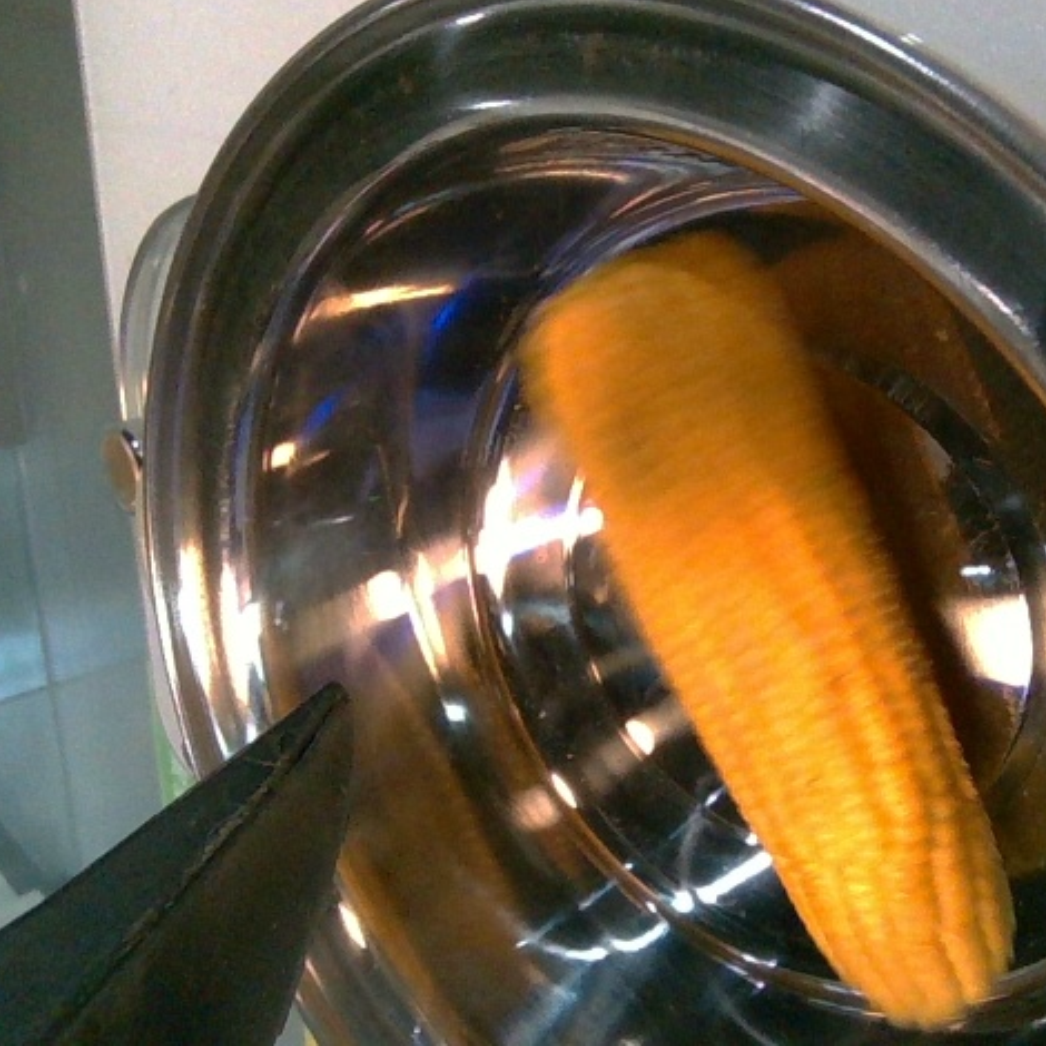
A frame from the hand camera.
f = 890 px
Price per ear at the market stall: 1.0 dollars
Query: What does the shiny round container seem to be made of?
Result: Polished metal, likely stainless steel
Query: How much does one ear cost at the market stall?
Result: 1.0 dollars
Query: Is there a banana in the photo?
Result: No, there is no banana in the photo.
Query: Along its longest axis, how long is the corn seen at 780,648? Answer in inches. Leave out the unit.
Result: 6
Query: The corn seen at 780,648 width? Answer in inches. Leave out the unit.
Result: 2
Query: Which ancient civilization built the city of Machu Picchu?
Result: The Inca
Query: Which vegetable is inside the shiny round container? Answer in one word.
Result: Corn
